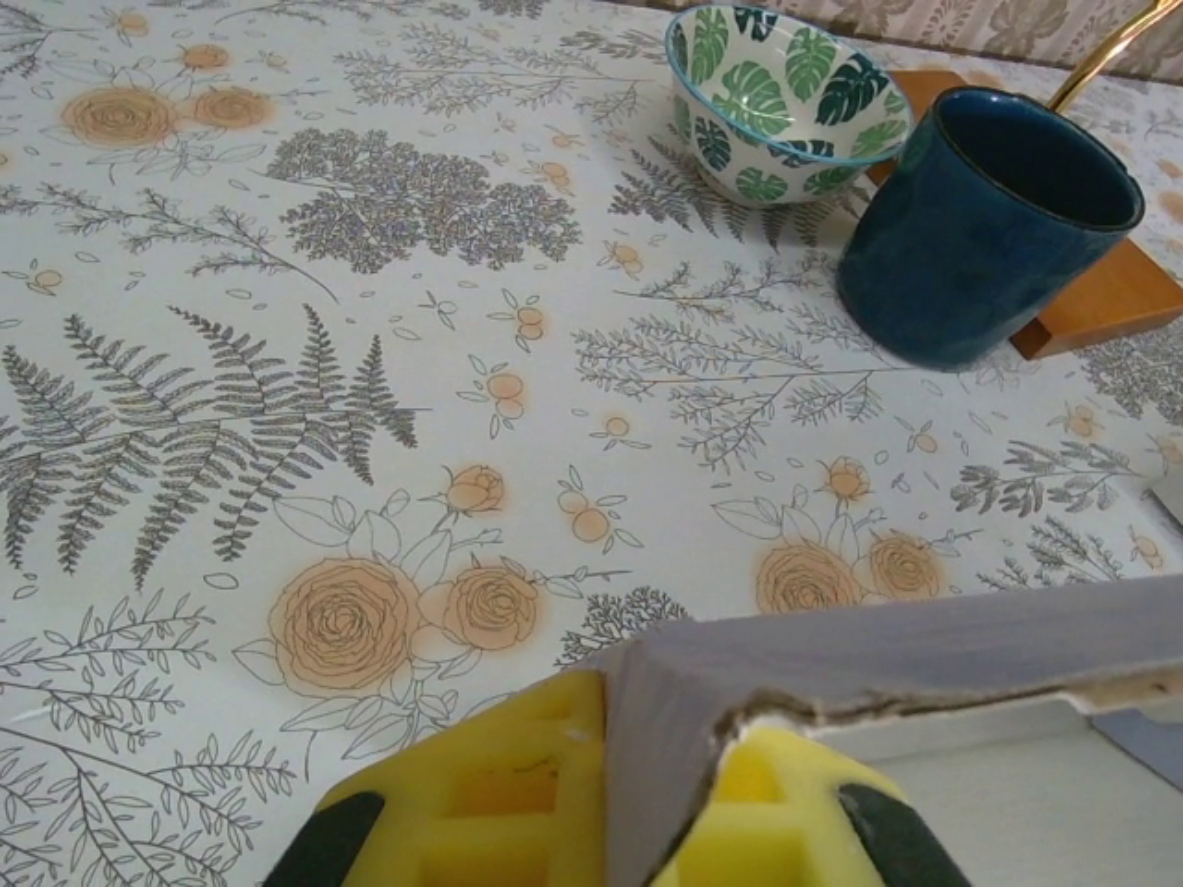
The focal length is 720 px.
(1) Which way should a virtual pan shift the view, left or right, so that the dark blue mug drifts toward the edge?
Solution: Left
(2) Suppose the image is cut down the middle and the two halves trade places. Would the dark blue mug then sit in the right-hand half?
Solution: No
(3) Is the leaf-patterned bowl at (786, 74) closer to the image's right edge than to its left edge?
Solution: Yes
